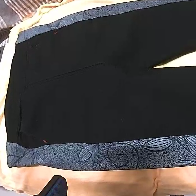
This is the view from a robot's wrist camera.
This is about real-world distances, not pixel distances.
Prompt: How long would a straight line from point (140,195) to point (108,75) be?
Response: about 23.3 cm

Prompt: What distance is point (17,168) from the camera at?
Response: about 35.8 cm

Prompt: What's the camera's distance to point (94,43)?
Response: about 34.5 cm

Prompt: Which is closest to the camera between point (108,75) and point (20,179)?
Response: point (108,75)

Prompt: Please compare point (183,188) and point (28,64) and say which is nearer to the camera.
Response: point (183,188)

Prompt: Distance of point (183,188) relative to point (20,179)?
Response: about 37.0 cm

Prompt: does point (140,195) sit further than 20 cm away from the lens
Response: yes

